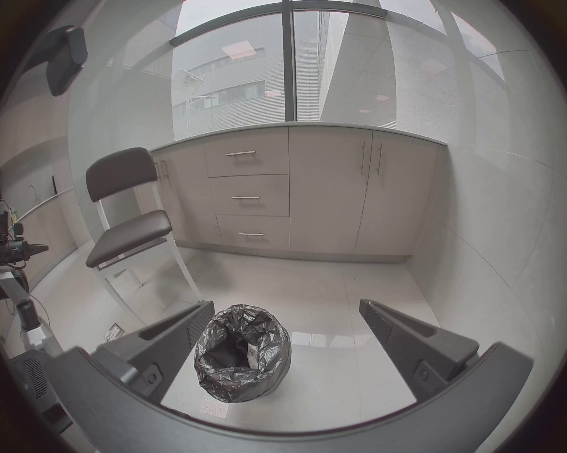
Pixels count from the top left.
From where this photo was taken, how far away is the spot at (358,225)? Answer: 76.4 cm
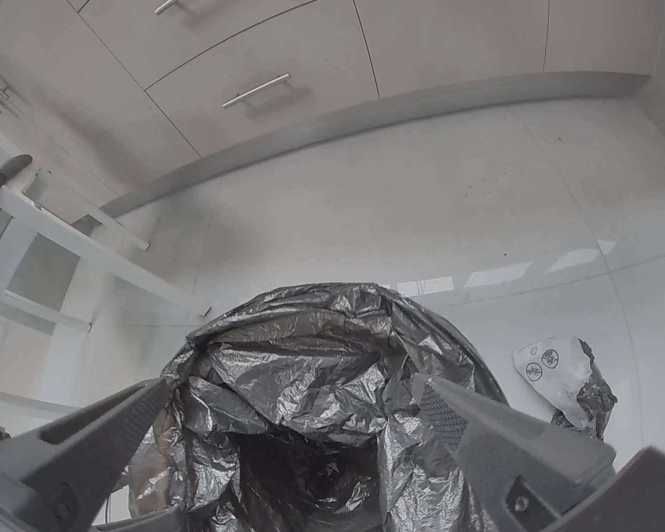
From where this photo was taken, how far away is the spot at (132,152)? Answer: 52.1 cm
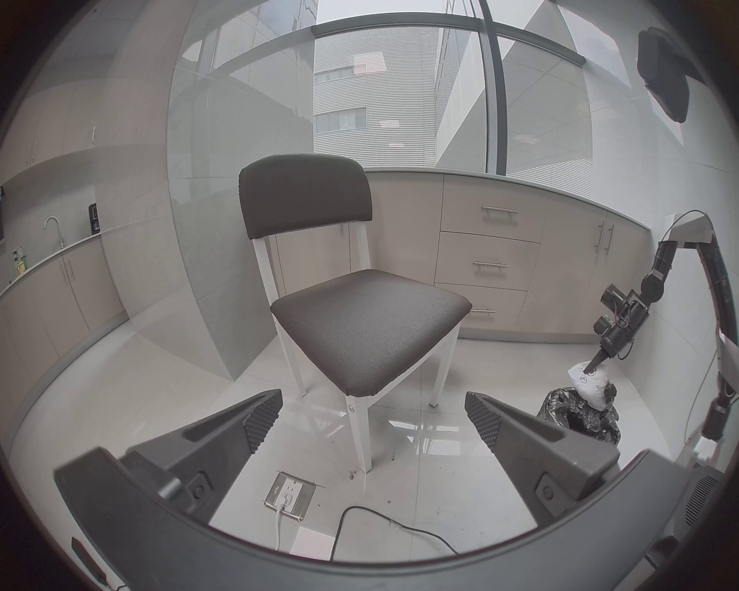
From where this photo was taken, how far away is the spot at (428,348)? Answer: 33.6 cm
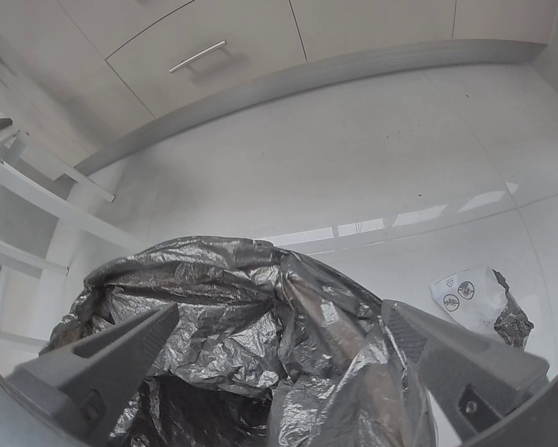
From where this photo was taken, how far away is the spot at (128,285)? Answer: 12.4 cm
